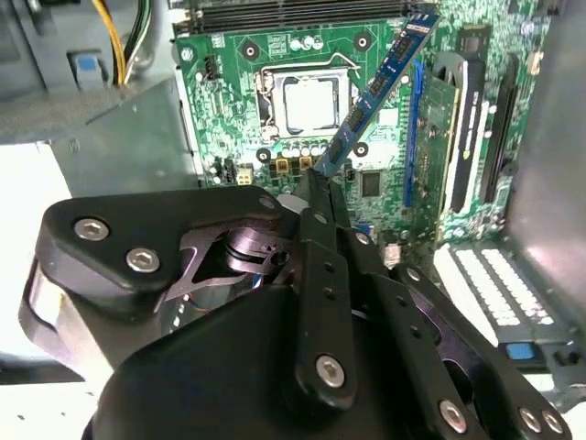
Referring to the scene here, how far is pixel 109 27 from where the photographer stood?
0.698 feet

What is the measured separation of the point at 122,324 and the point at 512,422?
0.085 meters

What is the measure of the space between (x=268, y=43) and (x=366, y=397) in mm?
230

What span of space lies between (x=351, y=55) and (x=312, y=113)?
4.6 cm

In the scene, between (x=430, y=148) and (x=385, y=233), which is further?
(x=385, y=233)

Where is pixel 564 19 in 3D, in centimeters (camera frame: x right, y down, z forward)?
(16.5, -12.0, 21.8)

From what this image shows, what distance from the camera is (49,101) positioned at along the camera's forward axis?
21.8cm

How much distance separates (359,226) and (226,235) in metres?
0.213

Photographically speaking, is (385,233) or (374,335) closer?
(374,335)

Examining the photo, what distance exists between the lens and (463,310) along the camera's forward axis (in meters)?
0.246

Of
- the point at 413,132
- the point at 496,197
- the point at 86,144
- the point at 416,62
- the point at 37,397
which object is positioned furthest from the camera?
the point at 496,197

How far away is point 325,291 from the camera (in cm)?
8.6

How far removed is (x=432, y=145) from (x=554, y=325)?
5.45 inches

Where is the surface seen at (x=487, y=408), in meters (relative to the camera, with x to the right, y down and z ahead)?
(0.047, 0.046, 0.086)

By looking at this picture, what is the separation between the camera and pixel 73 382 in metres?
0.186

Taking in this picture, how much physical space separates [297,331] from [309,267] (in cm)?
2.3

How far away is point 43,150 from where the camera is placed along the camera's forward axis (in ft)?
0.437

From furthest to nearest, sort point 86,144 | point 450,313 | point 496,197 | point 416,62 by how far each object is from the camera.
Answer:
point 496,197 > point 416,62 > point 86,144 > point 450,313

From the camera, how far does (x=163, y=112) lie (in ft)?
0.790

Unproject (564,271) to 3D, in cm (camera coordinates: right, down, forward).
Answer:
(17.9, 3.6, 23.5)

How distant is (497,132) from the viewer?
10.18 inches

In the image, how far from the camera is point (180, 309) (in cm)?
24.7

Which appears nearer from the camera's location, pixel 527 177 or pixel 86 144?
pixel 86 144
